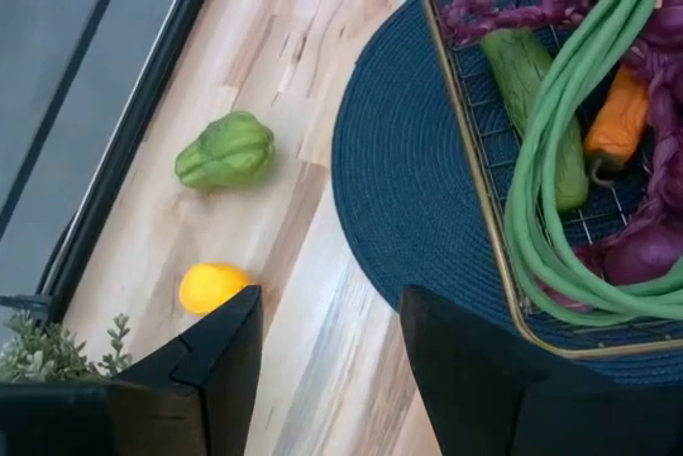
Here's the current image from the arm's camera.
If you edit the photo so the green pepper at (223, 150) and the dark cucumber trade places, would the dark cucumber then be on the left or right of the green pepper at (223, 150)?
Left.
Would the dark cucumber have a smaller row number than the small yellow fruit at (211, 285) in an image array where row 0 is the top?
Yes.
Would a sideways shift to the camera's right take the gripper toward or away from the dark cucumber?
Toward.
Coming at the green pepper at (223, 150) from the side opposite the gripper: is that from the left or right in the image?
Left.
